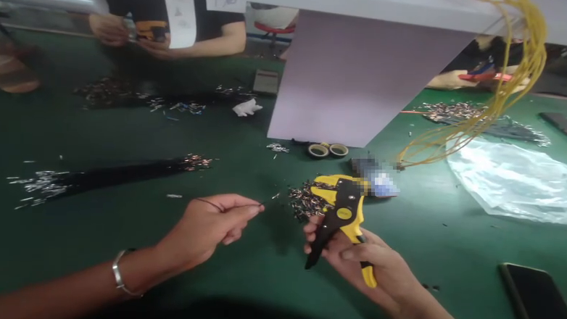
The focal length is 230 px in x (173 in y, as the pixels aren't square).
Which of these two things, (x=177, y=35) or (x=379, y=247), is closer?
(x=177, y=35)

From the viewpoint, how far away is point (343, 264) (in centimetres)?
29.9

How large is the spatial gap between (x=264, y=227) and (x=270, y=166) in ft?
0.540

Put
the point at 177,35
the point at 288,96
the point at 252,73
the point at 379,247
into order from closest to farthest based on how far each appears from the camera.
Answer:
the point at 177,35 < the point at 379,247 < the point at 288,96 < the point at 252,73

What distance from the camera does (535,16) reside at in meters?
0.217

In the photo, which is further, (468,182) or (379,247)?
(468,182)

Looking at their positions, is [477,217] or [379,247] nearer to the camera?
[379,247]

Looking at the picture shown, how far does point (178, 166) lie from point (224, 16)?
0.704 meters

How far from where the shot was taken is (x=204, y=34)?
0.680 meters

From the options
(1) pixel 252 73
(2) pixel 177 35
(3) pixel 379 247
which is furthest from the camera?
(1) pixel 252 73

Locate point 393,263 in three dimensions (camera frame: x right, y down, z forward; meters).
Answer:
(0.119, 0.151, 0.261)

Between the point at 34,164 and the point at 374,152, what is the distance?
2.315 feet

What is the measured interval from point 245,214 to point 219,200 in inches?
1.47

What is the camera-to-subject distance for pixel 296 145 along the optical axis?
53.0 centimetres

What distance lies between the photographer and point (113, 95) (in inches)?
21.42

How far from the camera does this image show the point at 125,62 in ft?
2.100

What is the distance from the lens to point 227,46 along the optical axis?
712 mm

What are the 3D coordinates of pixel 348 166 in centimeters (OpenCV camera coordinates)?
(14.1, 2.1, 52.3)

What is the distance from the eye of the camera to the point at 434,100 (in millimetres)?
793

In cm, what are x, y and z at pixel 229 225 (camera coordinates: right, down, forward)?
(-6.2, 9.8, 25.2)

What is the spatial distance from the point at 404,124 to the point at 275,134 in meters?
0.393

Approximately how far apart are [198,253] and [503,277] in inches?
19.69

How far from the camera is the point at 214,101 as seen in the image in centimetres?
59.6
